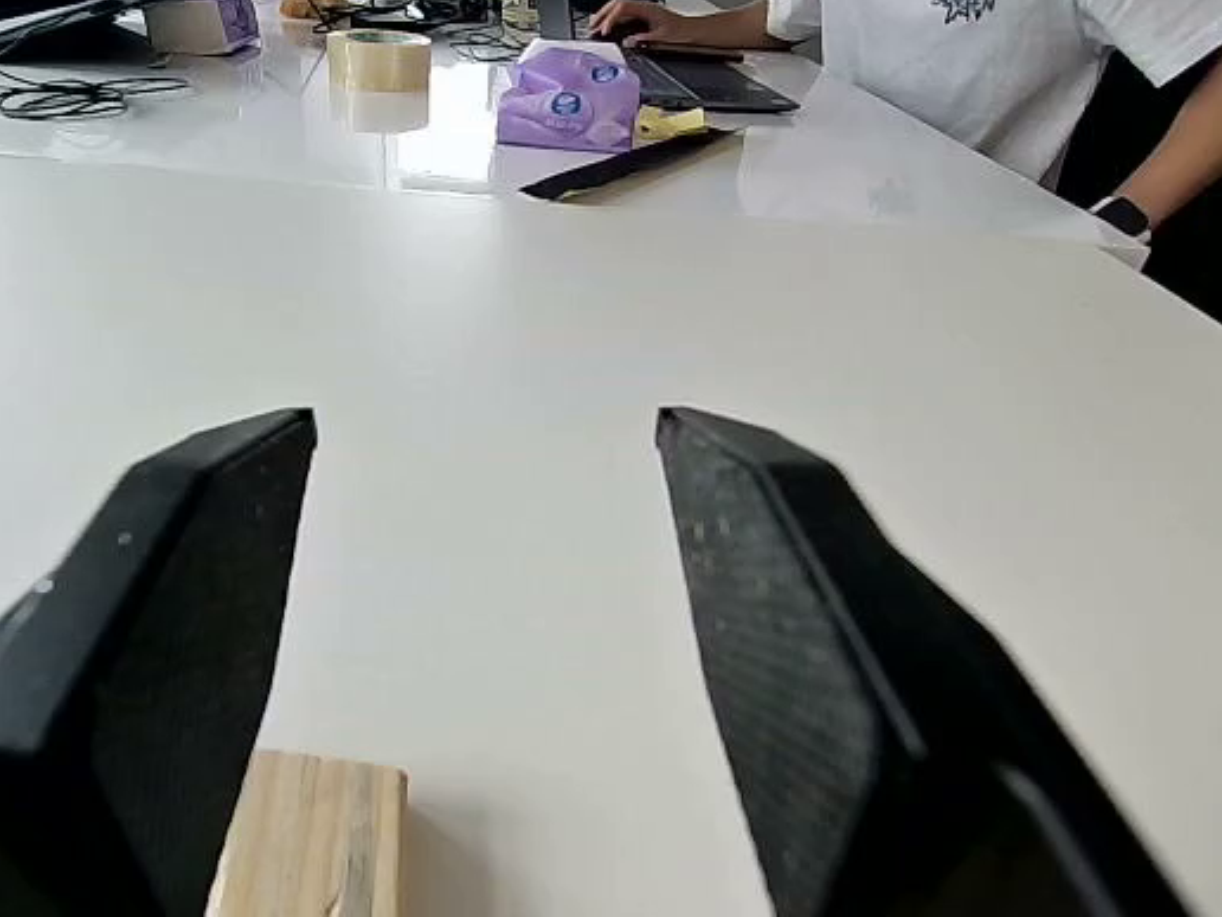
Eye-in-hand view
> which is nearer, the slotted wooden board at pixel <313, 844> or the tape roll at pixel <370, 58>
The slotted wooden board.
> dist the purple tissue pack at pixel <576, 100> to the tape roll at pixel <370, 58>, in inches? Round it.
10 inches.
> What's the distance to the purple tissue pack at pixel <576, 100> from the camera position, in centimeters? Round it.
58 centimeters.
